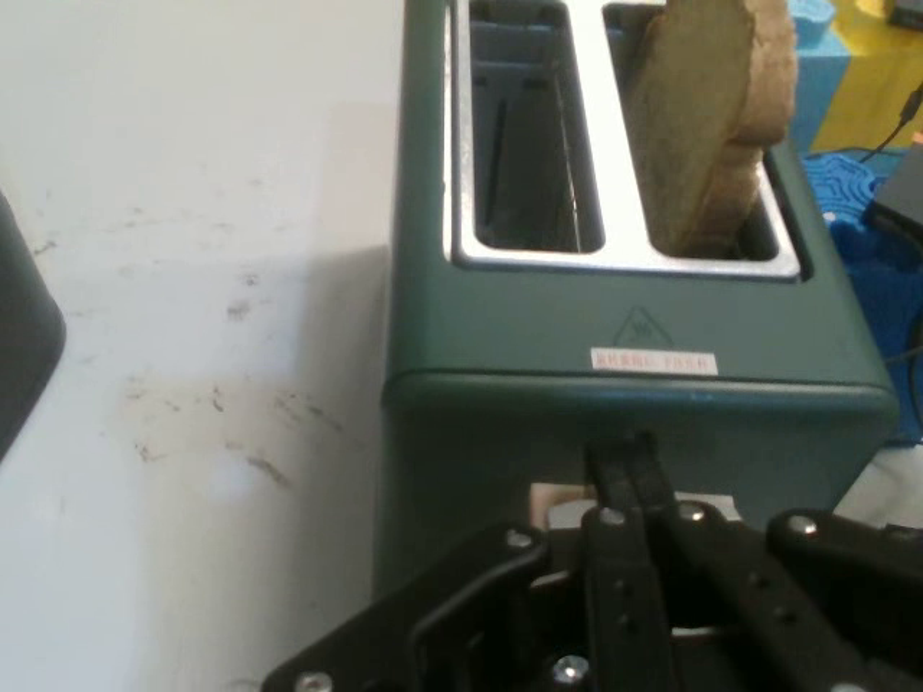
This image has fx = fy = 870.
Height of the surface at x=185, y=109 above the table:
0 millimetres.
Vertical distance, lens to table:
312 millimetres.
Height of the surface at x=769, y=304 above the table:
156 millimetres.
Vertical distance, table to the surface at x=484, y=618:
189 millimetres.
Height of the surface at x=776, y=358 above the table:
156 millimetres.
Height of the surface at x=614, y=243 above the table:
156 millimetres.
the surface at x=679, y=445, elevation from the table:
139 millimetres.
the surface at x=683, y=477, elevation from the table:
126 millimetres.
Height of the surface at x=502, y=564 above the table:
192 millimetres.
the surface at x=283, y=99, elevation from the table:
0 millimetres.
